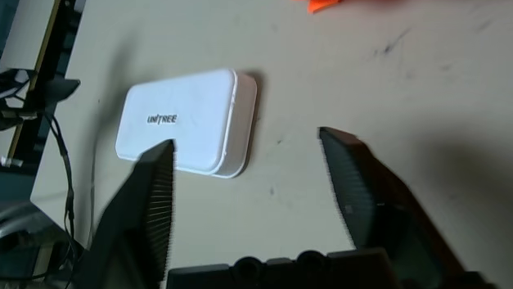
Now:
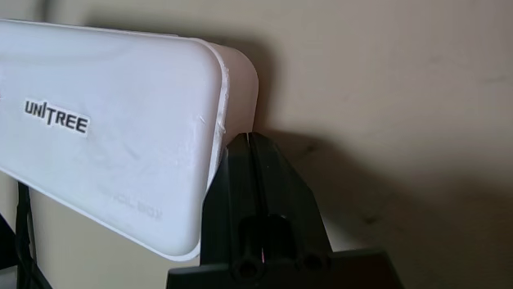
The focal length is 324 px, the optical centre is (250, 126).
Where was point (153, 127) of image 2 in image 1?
[190, 98]
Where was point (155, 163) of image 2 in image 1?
[190, 114]
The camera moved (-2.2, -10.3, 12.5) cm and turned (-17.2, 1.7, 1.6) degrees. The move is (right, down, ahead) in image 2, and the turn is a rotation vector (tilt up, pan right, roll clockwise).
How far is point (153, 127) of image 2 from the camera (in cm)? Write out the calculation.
In image 1: (190, 98)
Lens distortion: small
Corrected for the turn = (190, 98) rotated by (17.2, -1.7, -1.6) degrees = (173, -4)
Parallax in y = -4 − 127 = -131 px
Pixels from centre = -4 − 126 = -130 px
Depth = (focal length × move down − pixels from centre × move ahead) / parallax = (324 × (-10.3) − (-130) × 12.5) / (-131) = (-3337.2 − (-1625)) / (-131) = -1712.2 / (-131) = 13.1 cm
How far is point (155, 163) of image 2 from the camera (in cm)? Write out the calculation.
In image 1: (190, 114)
Lens distortion: small
Corrected for the turn = (190, 114) rotated by (17.2, -1.7, -1.6) degrees = (174, 14)
Parallax in y = 14 − 163 = -149 px
Pixels from centre = 14 − 126 = -112 px
Depth = (focal length × move down − pixels from centre × move ahead) / parallax = (324 × (-10.3) − (-112) × 12.5) / (-149) = (-3337.2 − (-1400)) / (-149) = -1937.2 / (-149) = 13.0 cm
